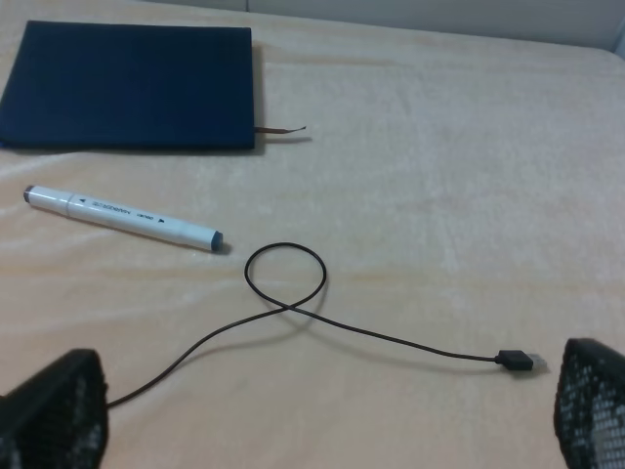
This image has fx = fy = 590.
(1) Does pixel (438, 234) appear deeper in the image than pixel (574, 358)?
(A) No (B) Yes
Solution: (B) Yes
(2) Does pixel (133, 113) appear deeper in the image than pixel (146, 323)?
(A) No (B) Yes
Solution: (B) Yes
(3) Does pixel (537, 345) appear deeper in the image than pixel (243, 431)?
(A) Yes (B) No
Solution: (A) Yes
(4) Compute the depth of pixel (96, 385) in camera coordinates.
(A) 4.2in (B) 9.2in
Solution: (A) 4.2in
(5) How far apart are pixel (243, 431) and pixel (96, 385) in real space, point to point?
(A) 10.4in (B) 29.8in (C) 21.0in (D) 14.8in
Solution: (A) 10.4in
(6) Distance of pixel (438, 234) relative to pixel (574, 358)?
(A) 23.7in (B) 14.3in
Solution: (B) 14.3in
